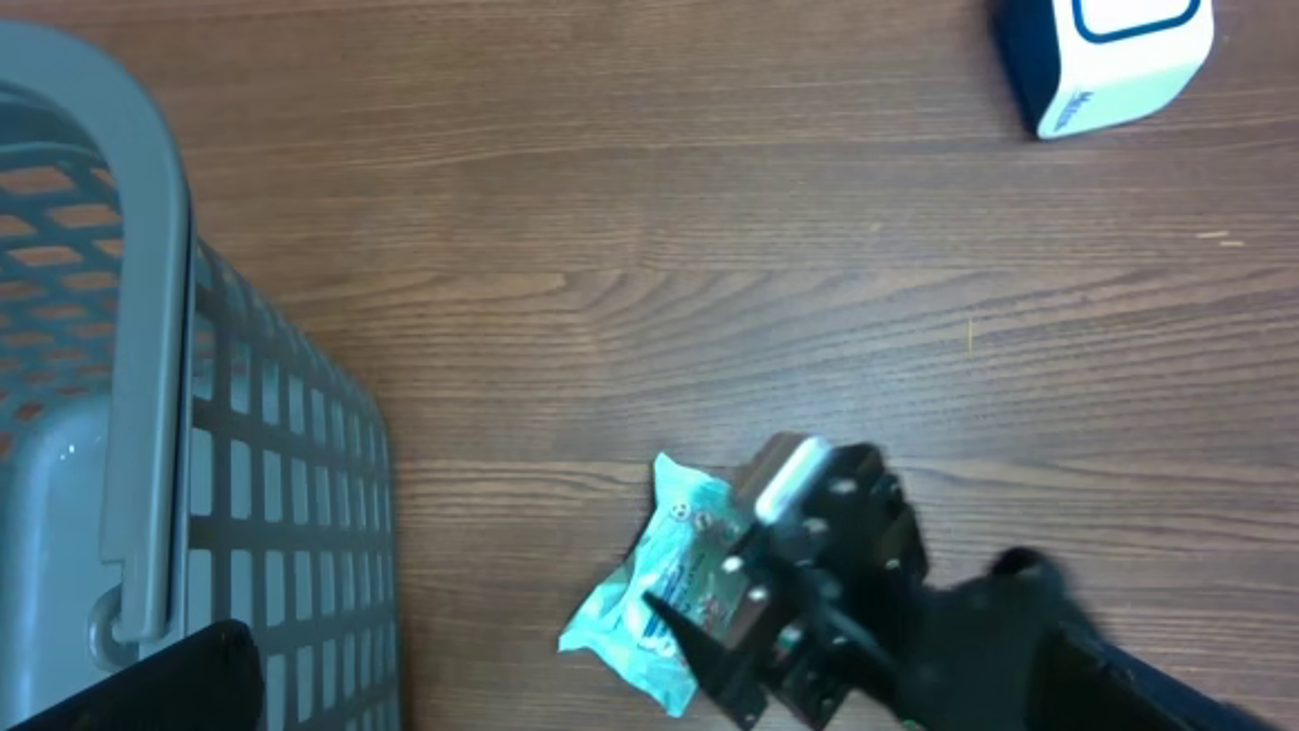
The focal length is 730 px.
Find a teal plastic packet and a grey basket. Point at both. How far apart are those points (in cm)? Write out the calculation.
Teal plastic packet: pixel (669, 568), depth: about 40.3 cm
Grey basket: pixel (151, 445), depth: about 17.0 cm
Offset in the image plane: about 15.7 cm
Depth offset = 40.3 - 17.0 = 23.3 cm
Total distance = sqrt(offset in the image plane^2 + depth offset^2) = sqrt(15.7^2 + 23.3^2) = 28.1 cm
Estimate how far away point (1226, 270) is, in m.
0.446
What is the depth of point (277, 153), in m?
0.507
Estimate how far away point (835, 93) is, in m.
0.487
